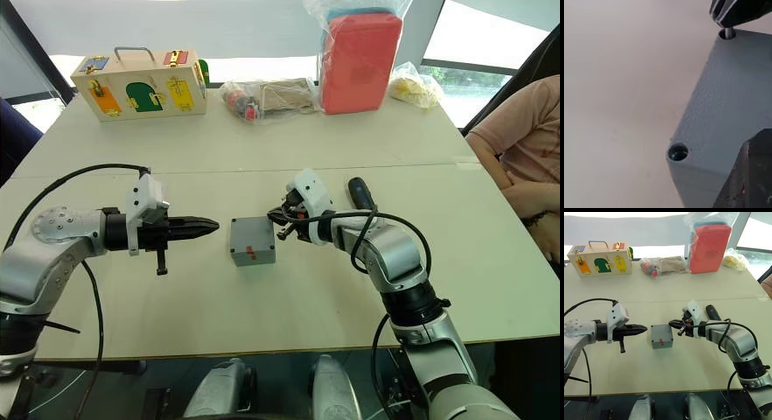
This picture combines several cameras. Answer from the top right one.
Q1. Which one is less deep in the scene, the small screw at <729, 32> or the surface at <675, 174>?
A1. Should be the surface at <675, 174>.

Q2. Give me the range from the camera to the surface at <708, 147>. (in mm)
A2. I'd estimate 155 mm.

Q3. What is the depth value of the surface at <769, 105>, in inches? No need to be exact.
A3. Close to 6 in.

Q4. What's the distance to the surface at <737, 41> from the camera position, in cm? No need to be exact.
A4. About 18 cm from the camera.

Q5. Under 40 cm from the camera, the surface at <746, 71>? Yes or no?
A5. yes

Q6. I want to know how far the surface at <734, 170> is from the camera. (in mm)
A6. 78 mm from the camera.

